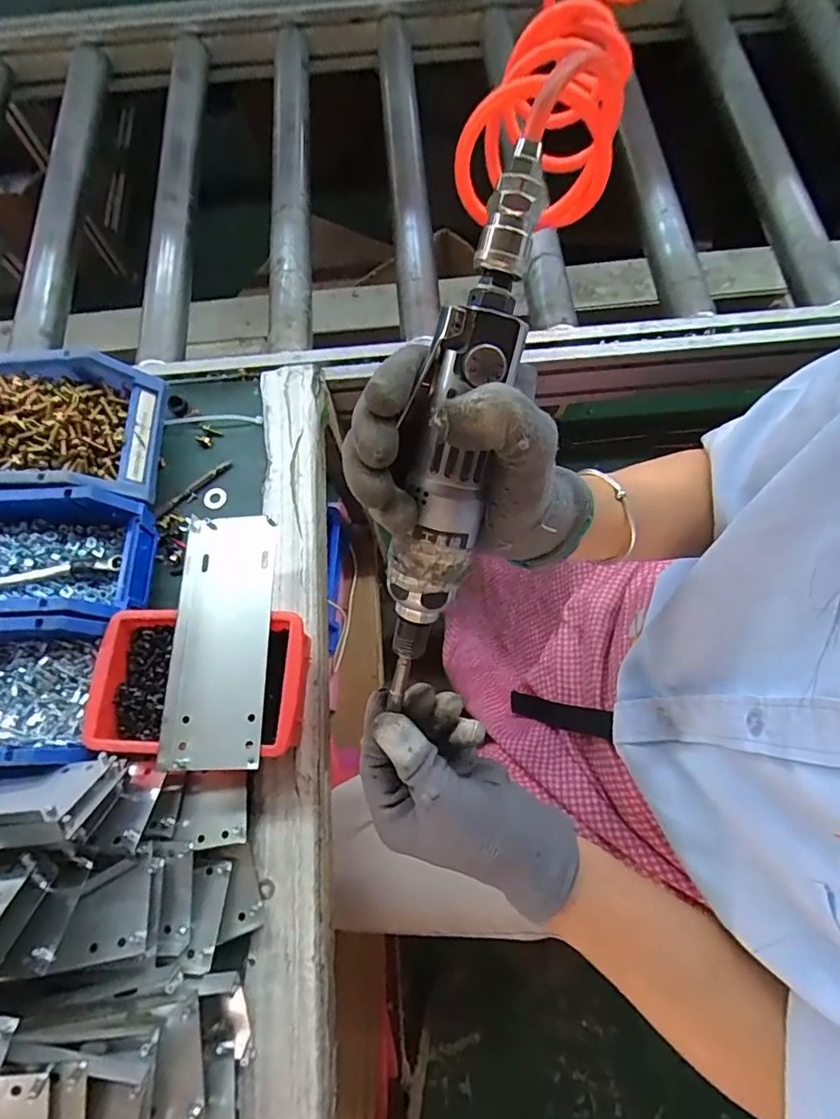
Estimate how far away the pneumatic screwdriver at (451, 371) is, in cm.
25.0
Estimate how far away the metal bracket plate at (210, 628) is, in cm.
38.0
